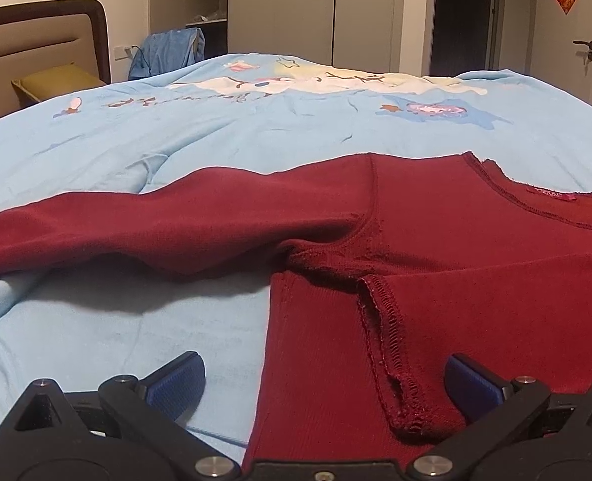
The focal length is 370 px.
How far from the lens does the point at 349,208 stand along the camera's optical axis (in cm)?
23.3

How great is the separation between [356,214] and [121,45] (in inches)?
101.19

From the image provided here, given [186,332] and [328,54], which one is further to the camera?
[328,54]

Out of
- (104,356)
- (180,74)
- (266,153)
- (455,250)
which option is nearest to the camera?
(104,356)

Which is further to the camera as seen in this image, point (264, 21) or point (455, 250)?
point (264, 21)

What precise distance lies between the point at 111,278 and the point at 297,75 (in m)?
1.159

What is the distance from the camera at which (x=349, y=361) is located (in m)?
0.138

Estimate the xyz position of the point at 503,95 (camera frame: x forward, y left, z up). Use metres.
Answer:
(0.850, -0.551, 0.410)

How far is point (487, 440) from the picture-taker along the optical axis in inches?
2.45

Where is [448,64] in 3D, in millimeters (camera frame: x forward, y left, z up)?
(3407, -1565, 1903)

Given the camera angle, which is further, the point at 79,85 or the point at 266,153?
the point at 79,85

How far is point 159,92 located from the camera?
34.68 inches

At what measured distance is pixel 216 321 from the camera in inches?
6.52

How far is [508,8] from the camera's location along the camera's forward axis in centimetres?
272.5

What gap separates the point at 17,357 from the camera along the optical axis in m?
0.132

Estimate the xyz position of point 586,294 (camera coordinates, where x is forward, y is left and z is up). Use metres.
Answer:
(0.151, -0.152, -0.025)

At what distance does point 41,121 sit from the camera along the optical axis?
0.643 m

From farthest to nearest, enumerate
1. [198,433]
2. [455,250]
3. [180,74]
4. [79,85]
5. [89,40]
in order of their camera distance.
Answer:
[89,40]
[79,85]
[180,74]
[455,250]
[198,433]

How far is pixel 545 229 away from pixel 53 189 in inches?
16.56

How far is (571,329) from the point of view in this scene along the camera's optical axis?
0.448ft

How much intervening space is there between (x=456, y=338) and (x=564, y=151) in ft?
1.521

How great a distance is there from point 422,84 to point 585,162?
679 mm

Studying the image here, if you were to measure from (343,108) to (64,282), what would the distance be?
21.17 inches
